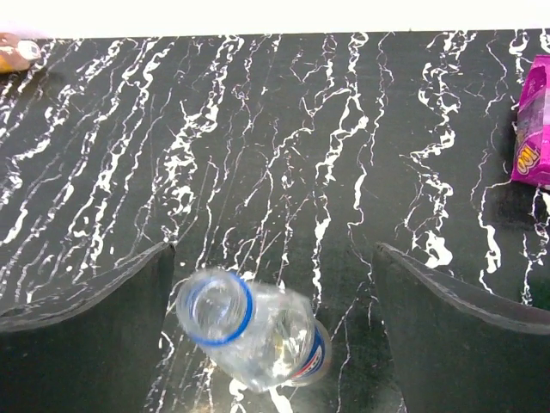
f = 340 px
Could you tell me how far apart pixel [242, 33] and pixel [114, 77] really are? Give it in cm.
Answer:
24.0 centimeters
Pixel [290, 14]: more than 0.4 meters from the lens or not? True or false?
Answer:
true
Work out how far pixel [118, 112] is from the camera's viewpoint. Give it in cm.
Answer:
54.6 centimeters
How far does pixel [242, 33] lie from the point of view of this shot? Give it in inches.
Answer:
22.9 inches
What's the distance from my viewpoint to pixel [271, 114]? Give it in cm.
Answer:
48.4 centimeters
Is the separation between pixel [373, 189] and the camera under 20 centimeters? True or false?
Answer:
false
